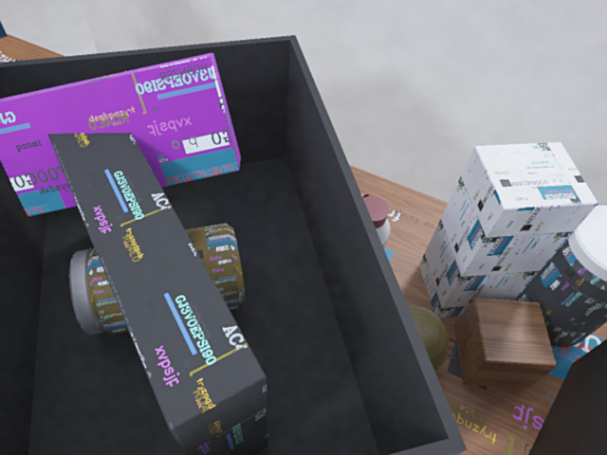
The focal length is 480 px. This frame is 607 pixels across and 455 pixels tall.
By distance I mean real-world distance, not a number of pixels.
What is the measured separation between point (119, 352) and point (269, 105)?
30.2 cm

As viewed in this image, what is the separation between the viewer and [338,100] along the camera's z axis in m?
0.928

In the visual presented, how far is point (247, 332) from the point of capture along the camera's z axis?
1.547 ft

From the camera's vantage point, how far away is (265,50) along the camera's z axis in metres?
0.484

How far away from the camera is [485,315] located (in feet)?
1.416

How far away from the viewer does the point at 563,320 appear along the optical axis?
0.441 meters

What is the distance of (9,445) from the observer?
0.369m

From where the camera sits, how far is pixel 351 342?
44.2 cm

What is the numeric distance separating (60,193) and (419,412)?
1.028ft

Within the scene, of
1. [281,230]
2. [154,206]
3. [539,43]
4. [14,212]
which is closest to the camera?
[154,206]

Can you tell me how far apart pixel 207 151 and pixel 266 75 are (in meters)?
0.168

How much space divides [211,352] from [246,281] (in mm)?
237

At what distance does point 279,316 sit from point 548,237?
0.256m

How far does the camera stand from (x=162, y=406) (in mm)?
250

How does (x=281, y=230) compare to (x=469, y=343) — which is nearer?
(x=469, y=343)

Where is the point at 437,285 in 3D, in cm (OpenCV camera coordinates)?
(13.5, 5.9, 48.2)

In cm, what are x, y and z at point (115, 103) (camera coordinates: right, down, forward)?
(-14.1, -9.2, 35.8)

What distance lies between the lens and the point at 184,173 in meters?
0.385

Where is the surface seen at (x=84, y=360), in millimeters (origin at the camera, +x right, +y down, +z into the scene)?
(-203, 124, 446)

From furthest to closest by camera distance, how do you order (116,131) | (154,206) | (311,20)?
1. (311,20)
2. (116,131)
3. (154,206)

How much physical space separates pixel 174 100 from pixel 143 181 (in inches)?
2.70

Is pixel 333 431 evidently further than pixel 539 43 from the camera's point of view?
No

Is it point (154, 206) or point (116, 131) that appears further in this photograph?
point (116, 131)
